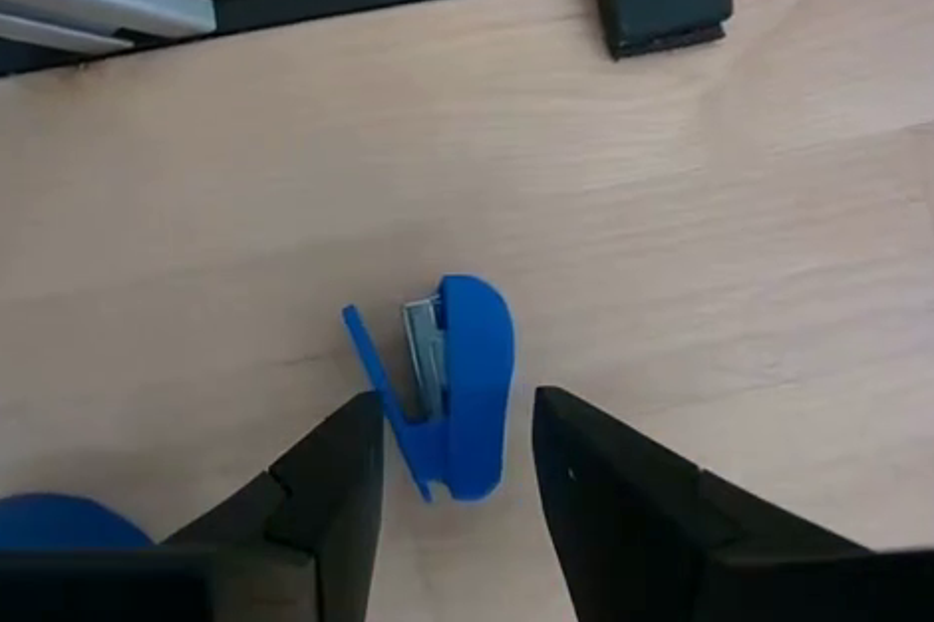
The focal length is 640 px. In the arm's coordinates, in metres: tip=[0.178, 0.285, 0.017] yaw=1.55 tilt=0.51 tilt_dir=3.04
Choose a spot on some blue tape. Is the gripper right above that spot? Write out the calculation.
Blue tape: pixel (12, 521)
Where the gripper would land: (452, 413)
Error right in the image: about -0.075 m
Error up in the image: about -0.019 m
Image right, in the arm's axes = (cos(yaw), sin(yaw)) = (cos(1.55), sin(1.55)) = (0.021, 1.000)
Image up, in the arm's axes = (-sin(yaw), cos(yaw)) = (-1.000, 0.021)
Move = error right * image right + error up * image up = -0.075 * (0.021, 1.000) + (-0.019) * (-1.000, 0.021) = (0.017, -0.075) m
Goal = tip + move = (0.178, 0.285) + (0.017, -0.075) = (0.195, 0.210) m
Length of the move = sqrt(0.017^2 + (-0.075)^2) = 0.077 m
Lined up (within 0.02 m)? 0.077 >= 0.02, so no
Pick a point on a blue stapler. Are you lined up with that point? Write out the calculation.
Blue stapler: pixel (467, 350)
Where the gripper would land: (452, 413)
Error right in the image: about 0.002 m
Error up in the image: about 0.011 m
Image right, in the arm's axes = (cos(yaw), sin(yaw)) = (cos(1.55), sin(1.55)) = (0.021, 1.000)
Image up, in the arm's axes = (-sin(yaw), cos(yaw)) = (-1.000, 0.021)
Move = error right * image right + error up * image up = 0.002 * (0.021, 1.000) + 0.011 * (-1.000, 0.021) = (-0.011, 0.002) m
Goal = tip + move = (0.178, 0.285) + (-0.011, 0.002) = (0.167, 0.287) m
Length of the move = sqrt((-0.011)^2 + 0.002^2) = 0.011 m
Lined up (within 0.02 m)? 0.011 < 0.02, so yes
